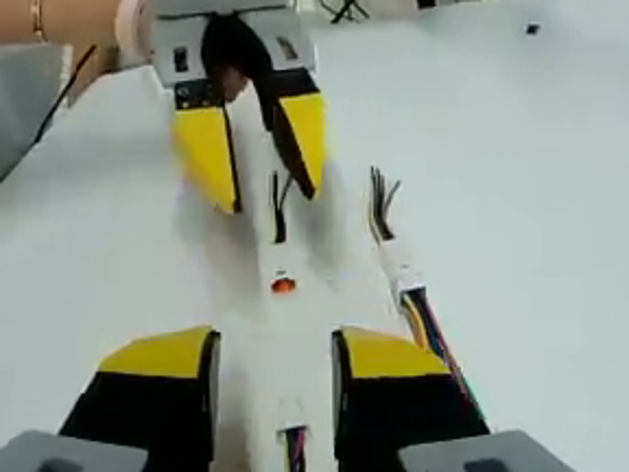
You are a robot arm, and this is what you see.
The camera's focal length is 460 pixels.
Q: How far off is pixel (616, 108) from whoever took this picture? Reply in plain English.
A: About 26.6cm from the camera.
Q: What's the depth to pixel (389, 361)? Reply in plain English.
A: It's about 10.2cm away.
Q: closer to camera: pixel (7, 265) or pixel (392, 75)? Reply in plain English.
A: I'd say pixel (7, 265).
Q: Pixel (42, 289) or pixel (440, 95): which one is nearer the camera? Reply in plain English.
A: Closer: pixel (42, 289)
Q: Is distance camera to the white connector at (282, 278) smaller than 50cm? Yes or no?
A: Yes
